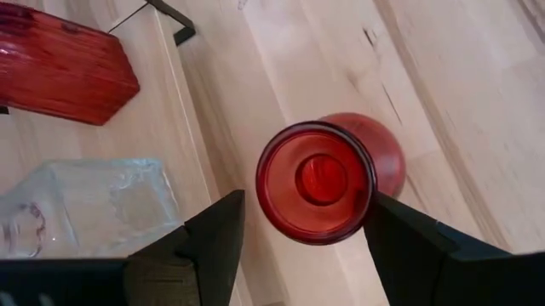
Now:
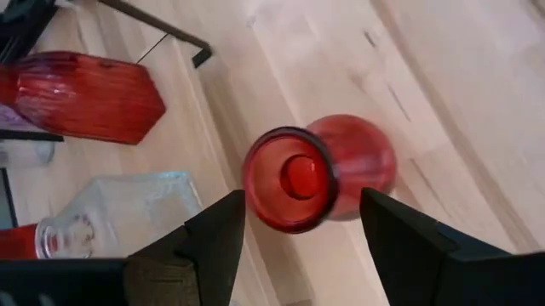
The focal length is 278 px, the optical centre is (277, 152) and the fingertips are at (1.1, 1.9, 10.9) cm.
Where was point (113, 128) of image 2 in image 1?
[74, 104]
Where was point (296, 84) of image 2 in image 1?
[287, 77]
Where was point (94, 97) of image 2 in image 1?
[52, 65]
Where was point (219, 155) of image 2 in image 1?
[198, 145]
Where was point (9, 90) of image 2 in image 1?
out of view
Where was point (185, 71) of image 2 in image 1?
[165, 48]
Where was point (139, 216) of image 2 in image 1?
[101, 207]
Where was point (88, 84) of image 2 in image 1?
[45, 49]
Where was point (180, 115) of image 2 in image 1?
[156, 97]
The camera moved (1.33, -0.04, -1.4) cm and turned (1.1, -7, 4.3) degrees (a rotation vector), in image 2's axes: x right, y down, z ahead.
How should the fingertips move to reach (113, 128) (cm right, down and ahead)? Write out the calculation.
In image 1: (74, 104)
Lens distortion: small
Without the rotation = (74, 104) rotated by (-1.1, 7, -4.3) degrees = (120, 126)
Disparity in x = 120 − 113 = 7 px, too small to triangulate
Depth by eye ≈ 21.5 cm
Right of the camera = (x − centre x) × depth / focal length = (113 − 277) × 21.5 / 278 = -12.7 cm
Down from the camera = (y − centre y) × depth / focal length = (128 − 152) × 21.5 / 278 = -1.9 cm
Offset = (right, down, depth) − fingertips = (-12.7, -1.9, 21.5) − (1.1, 1.9, 10.9) = (-13.8, -3.8, 10.6) cm
If I closed now, would that point be between the fingertips? no
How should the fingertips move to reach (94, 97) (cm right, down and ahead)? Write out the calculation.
In image 1: (52, 65)
Lens distortion: small
Without the rotation = (52, 65) rotated by (-1.1, 7, -4.3) degrees = (99, 92)
Disparity in x = 99 − 94 = 5 px, too small to triangulate
Depth by eye ≈ 19.2 cm
Right of the camera ≈ -12.9 cm
Down from the camera ≈ -3.9 cm
Offset = (right, down, depth) − fingertips = (-12.9, -3.9, 19.2) − (1.1, 1.9, 10.9) = (-14.0, -5.8, 8.3) cm
If I closed now, would that point be between the fingertips? no
